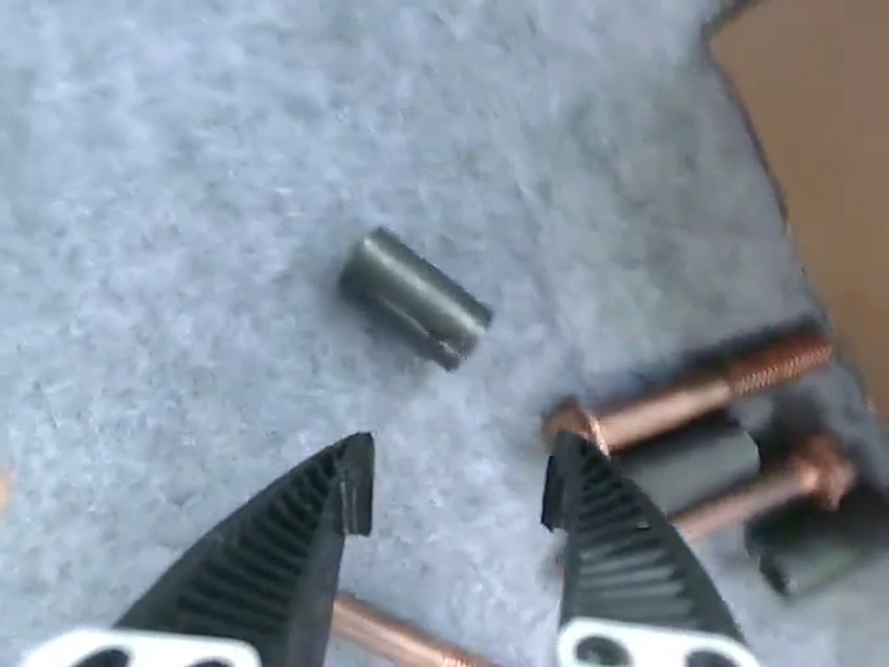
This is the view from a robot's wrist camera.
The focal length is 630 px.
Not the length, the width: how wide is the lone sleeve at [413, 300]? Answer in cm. 1.7 centimeters
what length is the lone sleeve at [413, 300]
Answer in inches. 1.4 inches
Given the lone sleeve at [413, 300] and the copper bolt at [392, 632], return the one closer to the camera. the lone sleeve
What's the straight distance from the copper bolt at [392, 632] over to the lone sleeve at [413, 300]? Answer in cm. 8.7 centimeters
